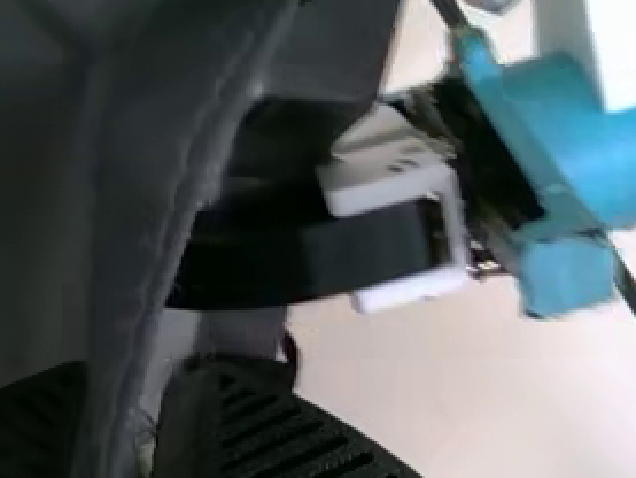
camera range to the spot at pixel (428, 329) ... 406 mm
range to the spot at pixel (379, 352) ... 387 mm
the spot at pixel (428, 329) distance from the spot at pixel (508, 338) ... 49 mm
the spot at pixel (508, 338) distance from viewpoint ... 433 mm
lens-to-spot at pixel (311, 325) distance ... 376 mm
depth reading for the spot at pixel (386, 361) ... 387 mm
